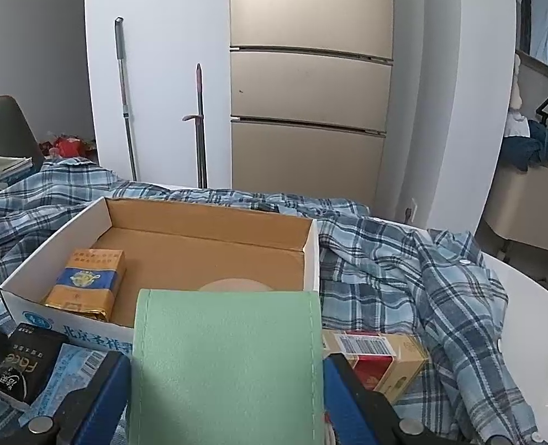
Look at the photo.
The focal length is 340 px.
**Question:** hey which is further back, the black pack at (20, 359) or the folded green soft sheet at (224, 425)
**Answer:** the black pack

**Question:** Of the red-and-gold pack at (379, 359) and the box at (312, 254), which one is farther from the camera?
**Answer:** the box

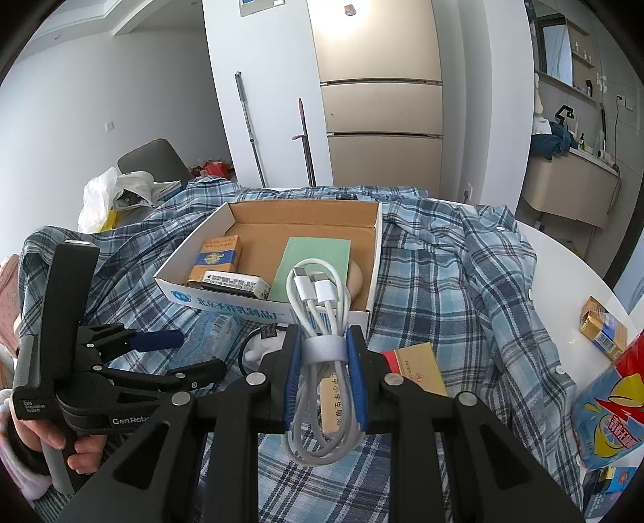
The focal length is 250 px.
**Question:** hey which is further back, pixel (512, 224) or the pack at (213, 333)
**Answer:** pixel (512, 224)

**Question:** Of pixel (363, 305) and pixel (204, 222), which one is farther from the camera?
**Answer:** pixel (204, 222)

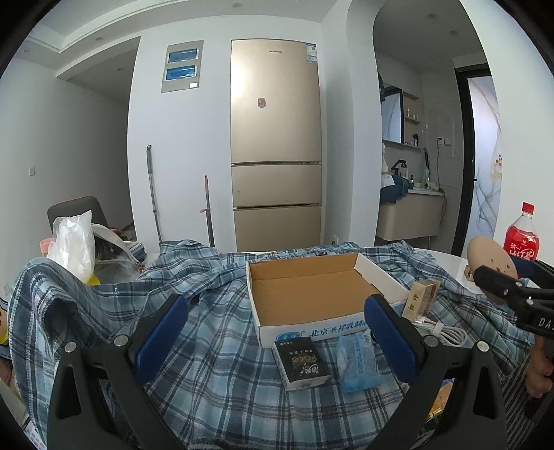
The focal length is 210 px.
**Question:** hey which is further back, the empty box at (304, 293) or the blue tissue pack at (356, 363)
**Answer:** the empty box

**Question:** Of pixel (402, 366) and the black packet at (302, 360), which one is farther from the camera?
**Answer:** the black packet at (302, 360)

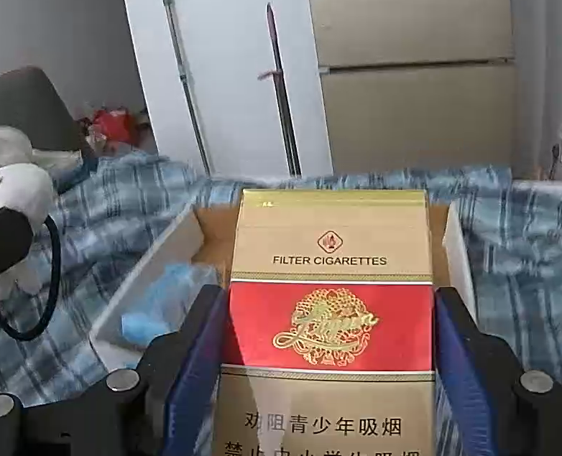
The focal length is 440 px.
**Question:** hey which is further back, pixel (536, 365) or the chair at (14, 108)
**Answer:** the chair at (14, 108)

**Question:** Of the open cardboard box at (459, 256) and pixel (473, 266), which one is farther from the camera?
**Answer:** pixel (473, 266)

